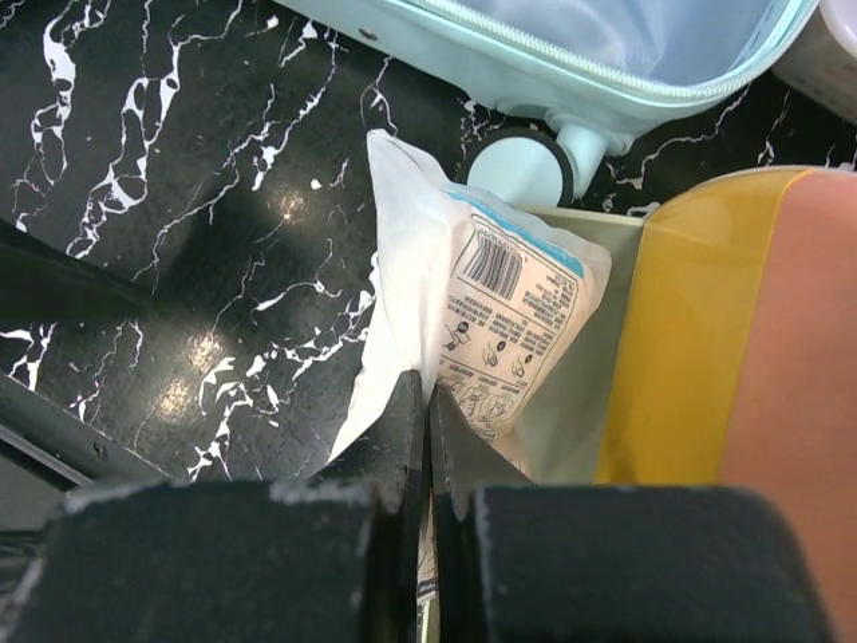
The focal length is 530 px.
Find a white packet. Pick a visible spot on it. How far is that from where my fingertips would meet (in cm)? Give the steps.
Where the fingertips would meet: at (427, 395), depth ≈ 14.9 cm
White packet: at (486, 288), depth ≈ 14.0 cm
Forward = object depth - fingertip depth = 14.0 - 14.9 = -0.9 cm
Right of the fingertips ≈ 1.6 cm
Down from the fingertips ≈ -3.0 cm
Straight-line distance = sqrt(forward^2 + right^2 + down^2) = sqrt((-0.9)^2 + 1.6^2 + (-3.0)^2) = 3.5 cm
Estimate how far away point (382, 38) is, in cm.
24.3
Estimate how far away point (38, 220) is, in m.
0.300
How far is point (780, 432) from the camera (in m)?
0.115
